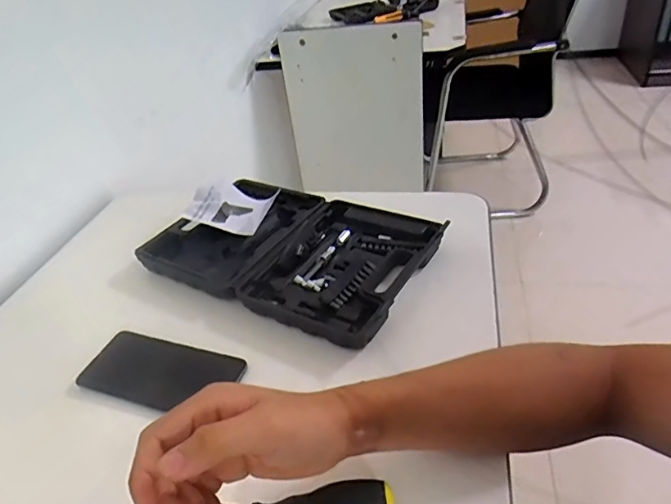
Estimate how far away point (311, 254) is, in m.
0.618
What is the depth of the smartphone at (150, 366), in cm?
50.7
